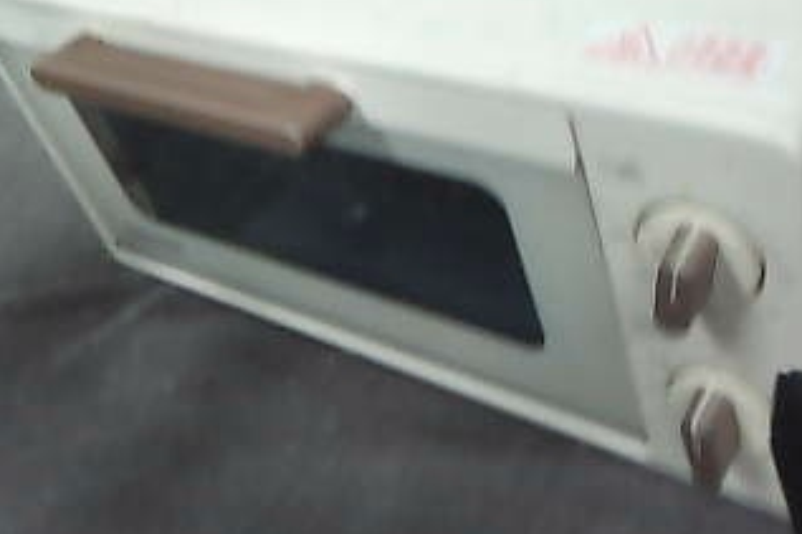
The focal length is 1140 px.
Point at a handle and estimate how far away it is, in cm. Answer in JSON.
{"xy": [249, 110], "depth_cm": 37.2}
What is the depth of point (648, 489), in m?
0.442
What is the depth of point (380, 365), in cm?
52.5
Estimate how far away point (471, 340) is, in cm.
44.6
